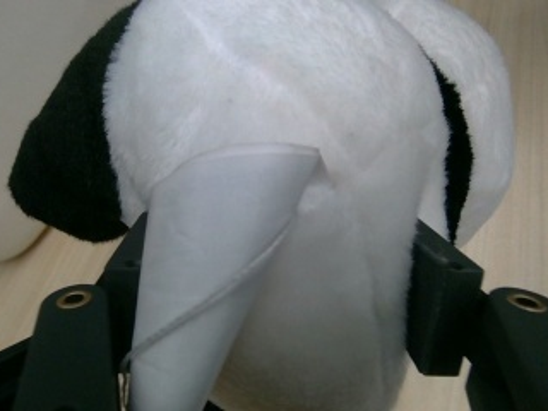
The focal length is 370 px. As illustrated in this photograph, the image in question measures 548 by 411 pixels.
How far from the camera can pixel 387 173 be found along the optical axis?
84mm

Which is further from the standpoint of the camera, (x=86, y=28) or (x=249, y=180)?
(x=86, y=28)

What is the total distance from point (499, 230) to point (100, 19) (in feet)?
0.914

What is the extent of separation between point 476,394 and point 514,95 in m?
0.249

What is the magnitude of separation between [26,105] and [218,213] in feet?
0.692

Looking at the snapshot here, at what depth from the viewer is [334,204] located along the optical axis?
0.078 metres

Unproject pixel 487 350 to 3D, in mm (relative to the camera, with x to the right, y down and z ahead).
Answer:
(38, 26, 71)

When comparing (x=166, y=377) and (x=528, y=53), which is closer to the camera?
(x=166, y=377)

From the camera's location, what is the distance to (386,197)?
8.4cm

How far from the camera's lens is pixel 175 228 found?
66mm

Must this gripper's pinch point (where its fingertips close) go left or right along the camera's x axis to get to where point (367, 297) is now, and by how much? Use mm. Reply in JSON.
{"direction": "right", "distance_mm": 20}

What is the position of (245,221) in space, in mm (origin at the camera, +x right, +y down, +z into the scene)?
(-5, 3, 67)

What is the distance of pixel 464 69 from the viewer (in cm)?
12.6

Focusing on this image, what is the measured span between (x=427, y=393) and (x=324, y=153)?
162 millimetres

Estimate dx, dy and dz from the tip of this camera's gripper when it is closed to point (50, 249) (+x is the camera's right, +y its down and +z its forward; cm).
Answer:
(-16.4, 2.6, 14.5)

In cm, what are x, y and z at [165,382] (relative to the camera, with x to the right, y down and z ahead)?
(-1.8, 3.0, 6.1)

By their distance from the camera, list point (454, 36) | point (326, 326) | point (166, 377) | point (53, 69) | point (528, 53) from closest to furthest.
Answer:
1. point (166, 377)
2. point (326, 326)
3. point (454, 36)
4. point (53, 69)
5. point (528, 53)

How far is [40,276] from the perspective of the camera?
9.78 inches

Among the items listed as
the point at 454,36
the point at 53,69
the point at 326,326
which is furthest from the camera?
the point at 53,69

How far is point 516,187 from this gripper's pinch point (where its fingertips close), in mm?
186

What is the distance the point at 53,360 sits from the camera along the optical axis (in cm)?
4.8

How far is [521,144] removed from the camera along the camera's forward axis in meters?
0.244

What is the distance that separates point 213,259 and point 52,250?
246 millimetres

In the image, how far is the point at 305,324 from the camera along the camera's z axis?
0.080m

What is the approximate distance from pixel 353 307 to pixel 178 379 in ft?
0.130

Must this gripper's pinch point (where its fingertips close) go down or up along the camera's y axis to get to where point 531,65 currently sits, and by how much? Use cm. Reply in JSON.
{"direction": "up", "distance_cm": 10.3}
